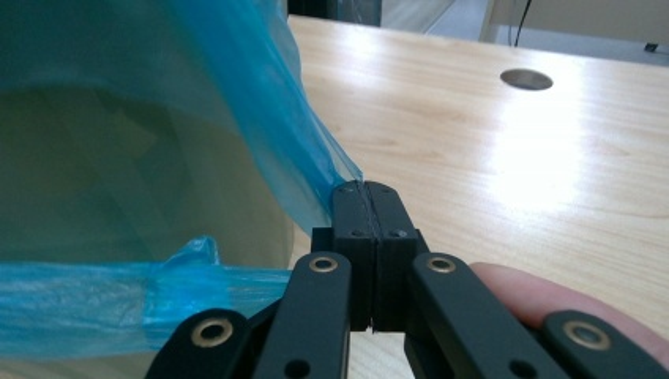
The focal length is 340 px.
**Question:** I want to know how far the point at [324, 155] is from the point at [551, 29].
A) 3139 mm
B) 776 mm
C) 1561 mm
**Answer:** C

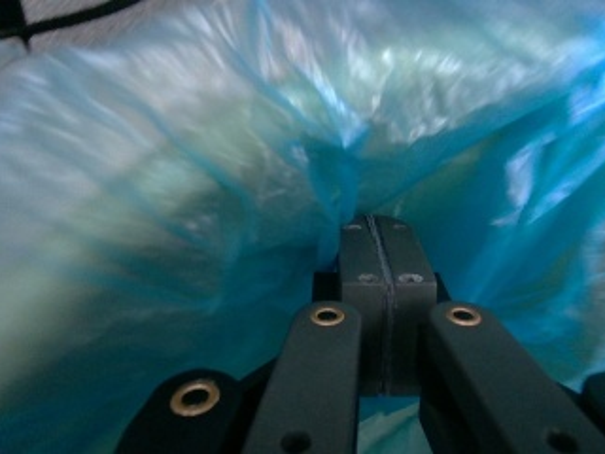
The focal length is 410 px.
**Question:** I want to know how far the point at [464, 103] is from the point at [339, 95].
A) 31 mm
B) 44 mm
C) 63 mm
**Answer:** B

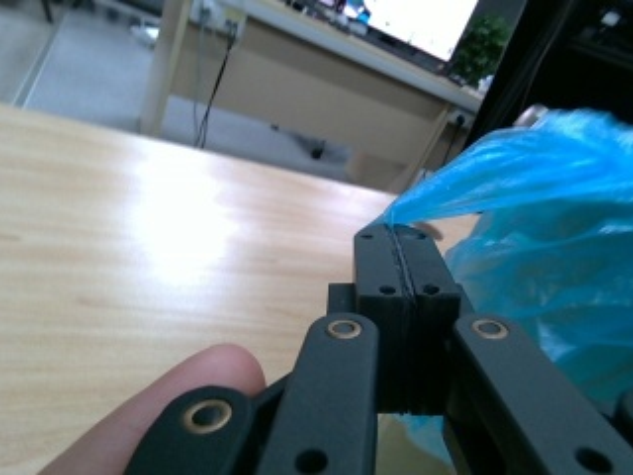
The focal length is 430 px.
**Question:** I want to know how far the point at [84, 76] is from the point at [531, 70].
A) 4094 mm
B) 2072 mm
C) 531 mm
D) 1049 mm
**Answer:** B

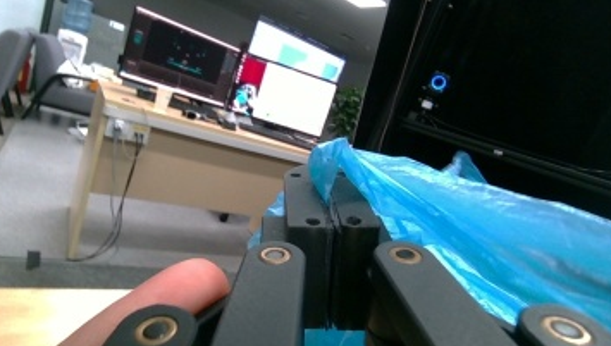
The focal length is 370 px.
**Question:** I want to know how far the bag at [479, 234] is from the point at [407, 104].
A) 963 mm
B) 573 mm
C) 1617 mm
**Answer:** C

